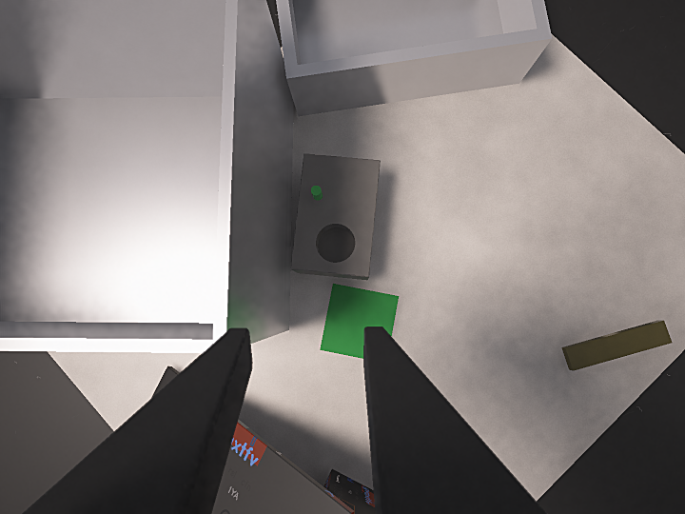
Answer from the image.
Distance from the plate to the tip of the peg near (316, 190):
1.3 centimetres
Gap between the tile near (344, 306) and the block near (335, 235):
0.5 centimetres
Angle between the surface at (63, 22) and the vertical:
0 degrees
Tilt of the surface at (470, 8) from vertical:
90 degrees
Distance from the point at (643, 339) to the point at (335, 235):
21.5 centimetres
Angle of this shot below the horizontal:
83 degrees
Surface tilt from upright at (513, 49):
1 degree
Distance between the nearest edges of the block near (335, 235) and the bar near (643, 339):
13.8 centimetres
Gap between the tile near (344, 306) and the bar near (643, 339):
11.4 centimetres
